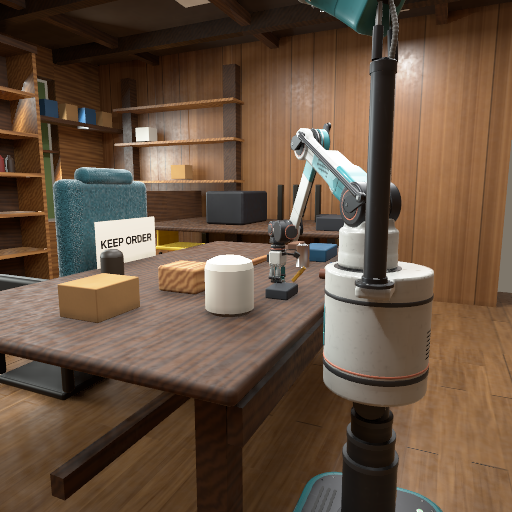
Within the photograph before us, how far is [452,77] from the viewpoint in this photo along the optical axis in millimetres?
4265

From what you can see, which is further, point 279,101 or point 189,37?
point 279,101

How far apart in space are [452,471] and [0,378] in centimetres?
262.4

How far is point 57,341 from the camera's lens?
4.146 ft

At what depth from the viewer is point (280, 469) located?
1873mm

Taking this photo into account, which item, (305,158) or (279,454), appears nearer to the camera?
(305,158)

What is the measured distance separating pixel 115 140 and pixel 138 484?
5295 mm

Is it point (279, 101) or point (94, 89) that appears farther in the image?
point (94, 89)

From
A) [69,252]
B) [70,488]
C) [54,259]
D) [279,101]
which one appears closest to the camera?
[70,488]

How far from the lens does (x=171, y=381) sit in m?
1.03

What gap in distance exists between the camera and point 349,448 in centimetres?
124.6

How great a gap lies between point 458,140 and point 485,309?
175.3 centimetres

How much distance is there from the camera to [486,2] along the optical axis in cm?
399.1

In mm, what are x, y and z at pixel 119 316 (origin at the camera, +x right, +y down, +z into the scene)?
(-488, 216, 1509)

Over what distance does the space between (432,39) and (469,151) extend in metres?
1.20

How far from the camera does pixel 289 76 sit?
194.47 inches

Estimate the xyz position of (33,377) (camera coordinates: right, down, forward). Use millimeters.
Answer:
(-1408, 769, 2674)

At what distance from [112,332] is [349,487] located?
857mm

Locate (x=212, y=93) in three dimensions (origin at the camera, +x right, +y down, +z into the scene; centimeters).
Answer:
(-55.3, -206.7, 537.4)

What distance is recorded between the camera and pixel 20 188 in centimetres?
460.5

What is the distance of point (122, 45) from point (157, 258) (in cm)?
338.7

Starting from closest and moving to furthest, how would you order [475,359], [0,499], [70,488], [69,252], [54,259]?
[70,488]
[0,499]
[69,252]
[475,359]
[54,259]

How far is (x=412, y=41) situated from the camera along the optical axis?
4364 millimetres
